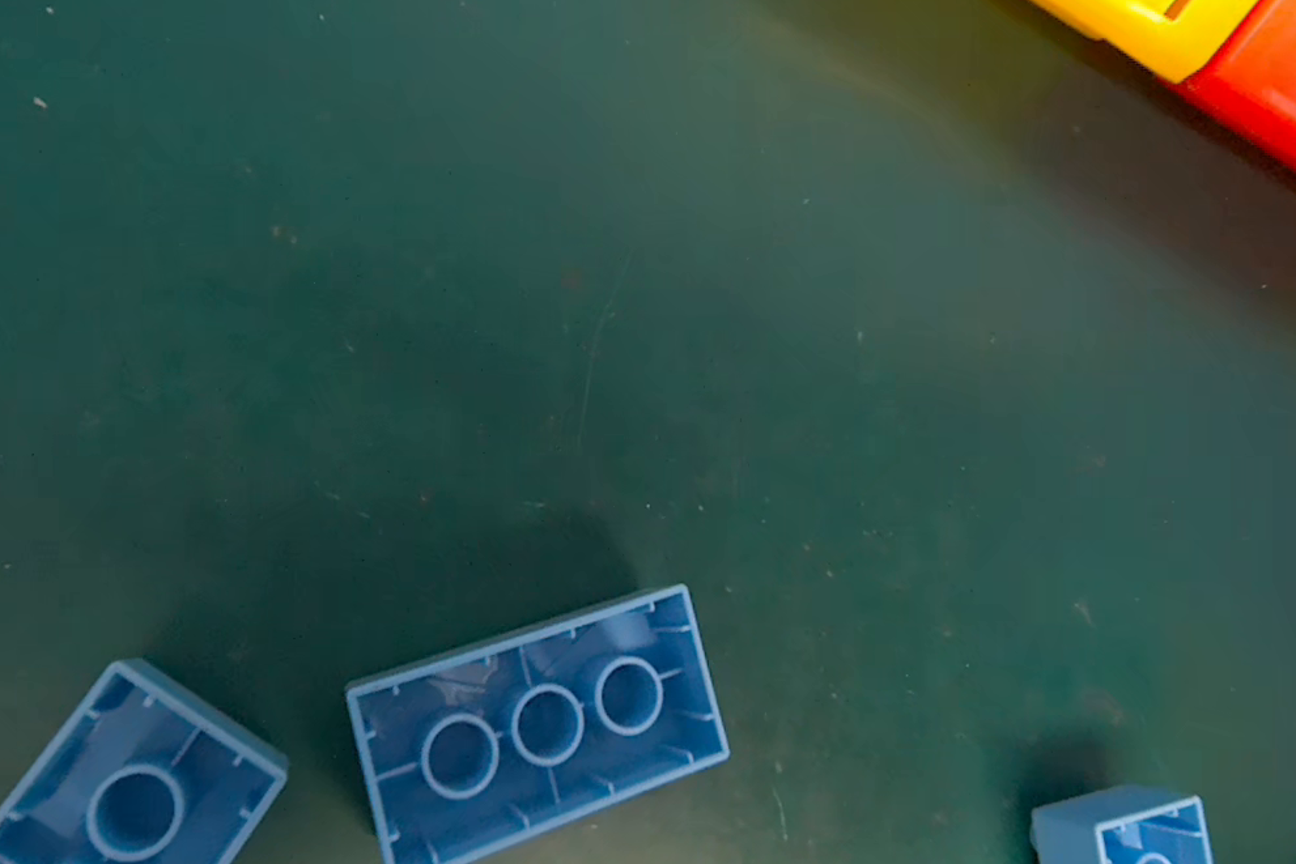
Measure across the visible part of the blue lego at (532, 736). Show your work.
Real size ≈ 6.4 cm
Endpoints: (368, 788), (708, 682)
Size in pixels = sqrt((708 - 368)^2 + (788 - 682)^2) = 356 px
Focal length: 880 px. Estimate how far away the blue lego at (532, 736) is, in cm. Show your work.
Distance = focal length * real size / size in pixels = 880 * 6.4 / 356 = 15.8 cm
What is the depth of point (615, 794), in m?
0.156
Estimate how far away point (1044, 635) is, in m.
0.221
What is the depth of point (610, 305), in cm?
19.6
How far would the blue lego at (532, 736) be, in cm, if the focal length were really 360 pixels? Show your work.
Distance = focal length * real size / size in pixels = 360 * 6.4 / 356 = 6.5 cm
